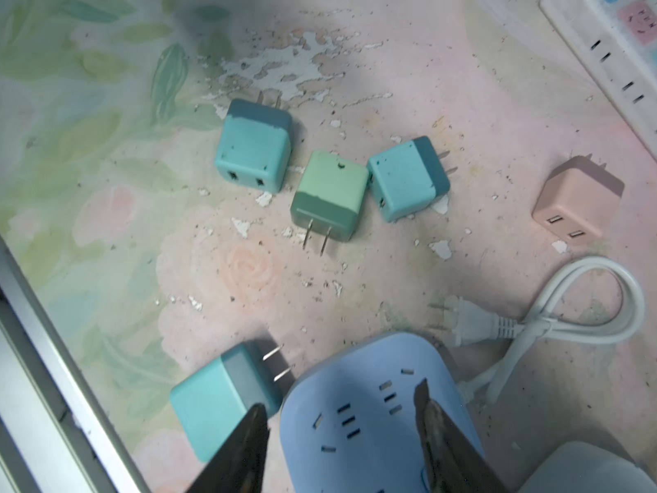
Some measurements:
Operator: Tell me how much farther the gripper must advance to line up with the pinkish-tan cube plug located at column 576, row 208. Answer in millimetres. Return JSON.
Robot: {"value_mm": 123}
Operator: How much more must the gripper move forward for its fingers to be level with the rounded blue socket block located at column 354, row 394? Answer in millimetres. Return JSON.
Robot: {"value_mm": 40}
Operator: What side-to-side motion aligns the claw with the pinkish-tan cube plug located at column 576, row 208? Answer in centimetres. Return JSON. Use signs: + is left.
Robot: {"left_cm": -16.2}
